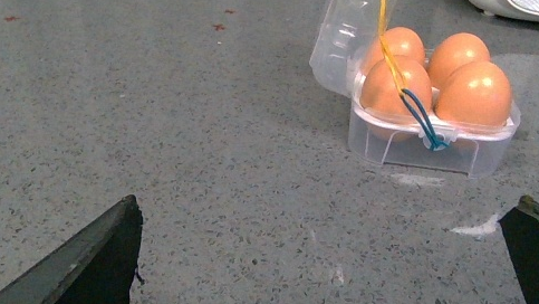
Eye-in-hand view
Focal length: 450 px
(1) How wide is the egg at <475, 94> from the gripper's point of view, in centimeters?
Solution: 4.0 centimeters
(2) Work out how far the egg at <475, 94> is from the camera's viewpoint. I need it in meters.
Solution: 0.251 meters
